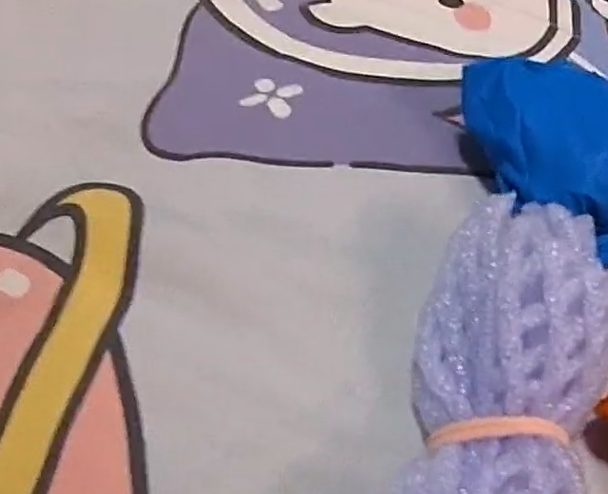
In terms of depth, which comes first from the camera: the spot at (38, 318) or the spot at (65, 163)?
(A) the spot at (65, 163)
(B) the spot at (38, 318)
B
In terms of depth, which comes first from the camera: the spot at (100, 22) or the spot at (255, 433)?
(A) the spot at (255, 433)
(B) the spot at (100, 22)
A
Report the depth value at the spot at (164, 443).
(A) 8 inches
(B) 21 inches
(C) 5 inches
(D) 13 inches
C
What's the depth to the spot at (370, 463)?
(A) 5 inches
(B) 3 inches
A
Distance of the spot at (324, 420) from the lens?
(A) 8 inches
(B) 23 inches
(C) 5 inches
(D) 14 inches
C
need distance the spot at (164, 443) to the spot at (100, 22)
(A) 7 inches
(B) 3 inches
A
